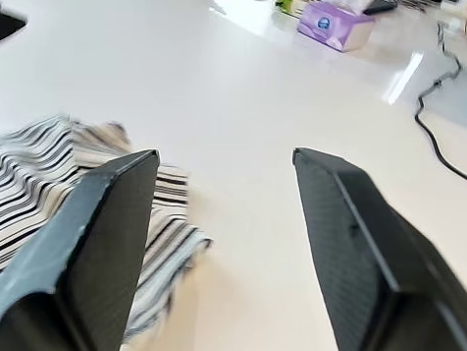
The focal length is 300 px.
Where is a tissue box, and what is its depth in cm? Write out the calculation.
Location: (343, 31)
Edge pixels: (302, 16), (368, 38)
Span in the image = sqrt((368 - 302)**2 + (38 - 16)**2) = 70 px
Physical span ~ 15.6 cm
Distance = focal length * physical span / span in the image = 300 * 15.6 / 70 = 66.9 cm
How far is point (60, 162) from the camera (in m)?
0.243
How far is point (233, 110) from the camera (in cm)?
38.8
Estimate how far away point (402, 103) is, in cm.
48.6
